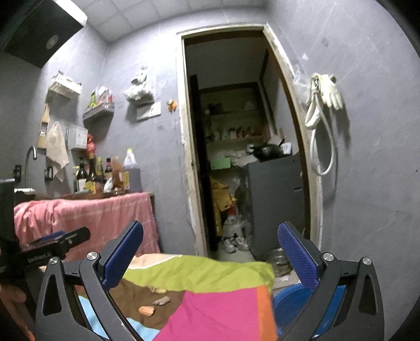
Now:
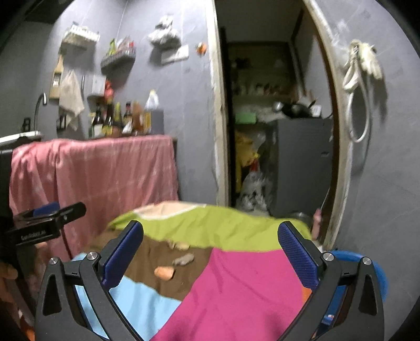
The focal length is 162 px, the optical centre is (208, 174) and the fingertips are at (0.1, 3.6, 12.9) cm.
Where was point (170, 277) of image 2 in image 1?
[151, 314]
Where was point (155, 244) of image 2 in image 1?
[139, 290]
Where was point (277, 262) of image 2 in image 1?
[238, 299]
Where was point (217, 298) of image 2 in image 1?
[188, 328]
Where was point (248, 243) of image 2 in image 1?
[215, 286]
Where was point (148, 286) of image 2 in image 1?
[135, 320]
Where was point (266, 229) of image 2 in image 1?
[231, 273]
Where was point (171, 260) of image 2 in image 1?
[151, 302]
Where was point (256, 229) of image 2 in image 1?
[223, 273]
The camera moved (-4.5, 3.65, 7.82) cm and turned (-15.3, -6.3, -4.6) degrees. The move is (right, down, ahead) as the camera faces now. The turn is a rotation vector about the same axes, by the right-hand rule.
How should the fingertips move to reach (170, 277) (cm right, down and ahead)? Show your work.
Match in image 1: (151, 314)
Lens distortion: too large to triangulate
Depth ~ 22.4 cm
Right of the camera ~ -6.3 cm
Down from the camera ~ 17.1 cm
From the fingertips = (right, down, depth) - fingertips = (-6.3, 17.1, 22.4) - (0.1, 3.6, 12.9) = (-6.4, 13.5, 9.5) cm
Is that point where the fingertips would close? no
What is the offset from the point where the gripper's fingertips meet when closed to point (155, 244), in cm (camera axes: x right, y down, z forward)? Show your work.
Match in image 1: (139, 290)
Lens distortion: too large to triangulate
Depth ~ 32.5 cm
Right of the camera ~ -11.8 cm
Down from the camera ~ 15.7 cm
From the fingertips = (right, down, depth) - fingertips = (-11.8, 15.7, 32.5) - (0.1, 3.6, 12.9) = (-11.9, 12.1, 19.6) cm
Is that point where the fingertips would close? no
